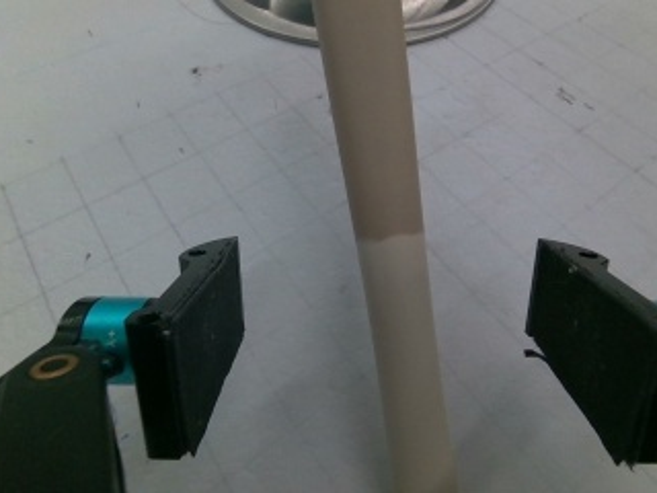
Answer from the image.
Please compare the spot at (434, 144) and the spot at (29, 352) and say which is nearer to the camera. -> the spot at (29, 352)
Please compare the spot at (506, 469) and the spot at (144, 222) and say which is nearer to the camera. -> the spot at (506, 469)
Please compare the spot at (230, 461) and the spot at (286, 87) and say which is nearer to the camera. -> the spot at (230, 461)
Can you tell how far the spot at (534, 194) is from the camera? Answer in cm. -> 14.4 centimetres
Any idea how far the spot at (534, 194) is from the spot at (230, 461)? Answer in cm. -> 12.0 centimetres
Kindly provide the distance between the spot at (286, 87) and the spot at (29, 352). Answer in cm. -> 12.3 centimetres
How far apart are the spot at (506, 469) and the spot at (434, 144) in real space, point to point? Answer in cm. -> 10.4 centimetres
